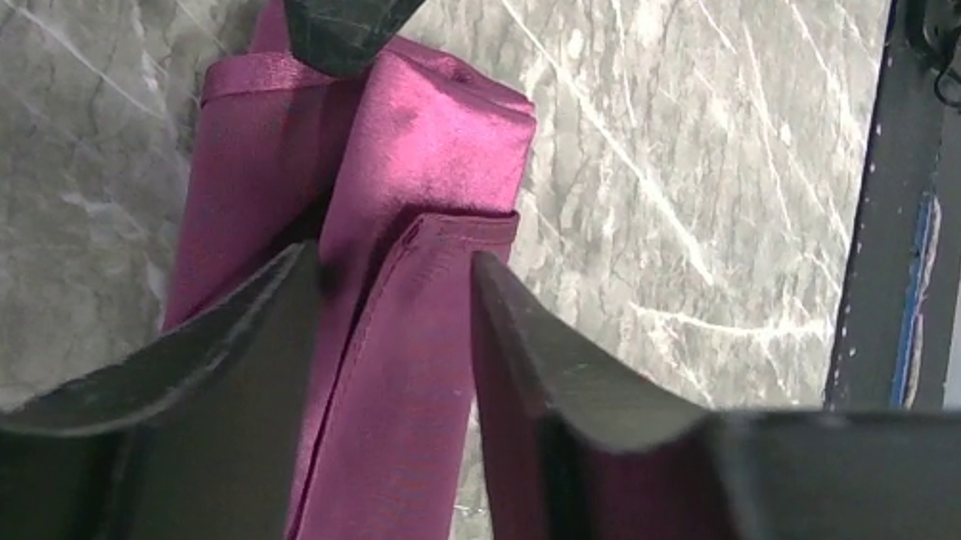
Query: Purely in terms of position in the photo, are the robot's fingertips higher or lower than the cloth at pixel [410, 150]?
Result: lower
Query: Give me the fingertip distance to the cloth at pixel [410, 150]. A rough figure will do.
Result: 3 cm
